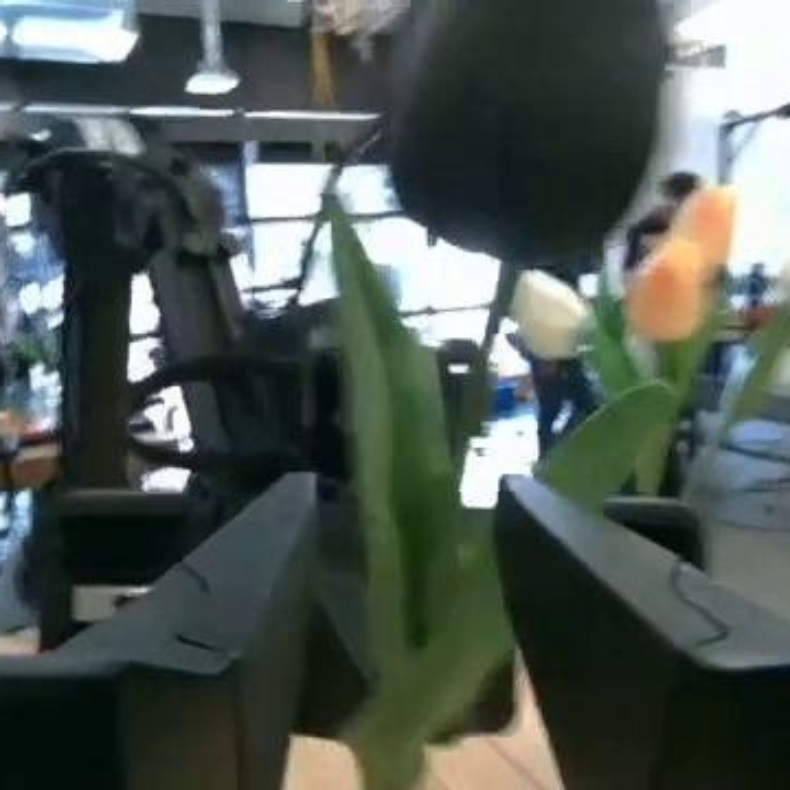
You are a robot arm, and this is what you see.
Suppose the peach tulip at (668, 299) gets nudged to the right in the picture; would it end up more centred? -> No.
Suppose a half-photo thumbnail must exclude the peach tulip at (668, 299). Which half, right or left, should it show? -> Left.
